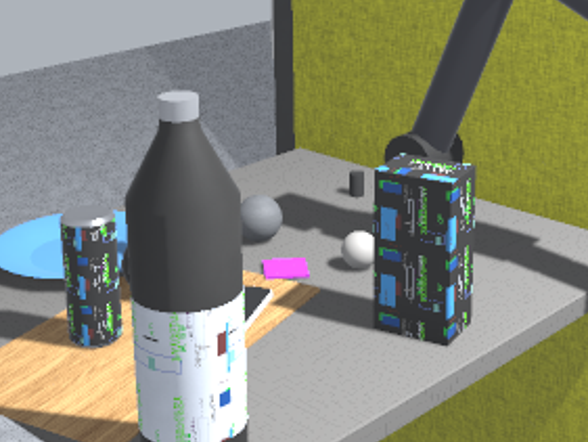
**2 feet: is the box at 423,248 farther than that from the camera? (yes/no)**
yes

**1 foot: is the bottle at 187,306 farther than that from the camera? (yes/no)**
yes

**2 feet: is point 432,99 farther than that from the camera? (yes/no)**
yes

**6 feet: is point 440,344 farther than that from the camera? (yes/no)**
no

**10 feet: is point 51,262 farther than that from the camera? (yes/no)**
no

